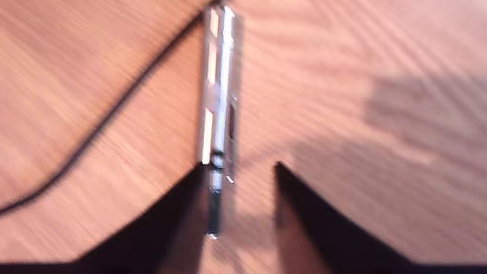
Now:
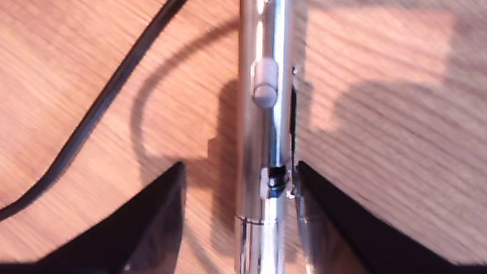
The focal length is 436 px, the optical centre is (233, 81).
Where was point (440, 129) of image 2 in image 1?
[324, 136]
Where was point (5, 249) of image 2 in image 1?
[14, 235]
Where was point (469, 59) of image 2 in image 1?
[337, 92]
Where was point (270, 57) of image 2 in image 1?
[218, 82]
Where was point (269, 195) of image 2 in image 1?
[213, 171]
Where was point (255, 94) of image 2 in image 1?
[208, 104]
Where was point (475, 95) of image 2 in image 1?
[343, 114]
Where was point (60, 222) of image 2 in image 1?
[62, 211]
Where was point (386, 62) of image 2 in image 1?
[289, 93]
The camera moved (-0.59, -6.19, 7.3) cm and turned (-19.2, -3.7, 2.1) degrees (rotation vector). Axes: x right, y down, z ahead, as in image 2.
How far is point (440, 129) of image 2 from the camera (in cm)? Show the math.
In image 1: (324, 136)
Lens distortion: small
Corrected for the turn = (324, 136) rotated by (19.2, 3.7, -2.1) degrees = (355, -16)
Disparity in y = -16 - 129 = -145 px
Pixels from centre = -16 - 81 = -97 px
Depth = (focal length · move down - pixels from centre · move ahead) / disparity = (436 · (-6.19) - (-97) · 7.3) / (-145) = (-2698.84 - (-708.1)) / (-145) = -1990.74 / (-145) = 13.7 cm
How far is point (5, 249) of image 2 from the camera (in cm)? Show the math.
In image 1: (14, 235)
Lens distortion: small
Corrected for the turn = (14, 235) rotated by (19.2, 3.7, -2.1) degrees = (63, 87)
Disparity in y = 87 - 249 = -162 px
Pixels from centre = 87 - 81 = 6 px
Depth = (focal length · move down - pixels from centre · move ahead) / disparity = (436 · (-6.19) - 6 · 7.3) / (-162) = (-2698.84 - 43.8) / (-162) = -2742.64 / (-162) = 16.9 cm
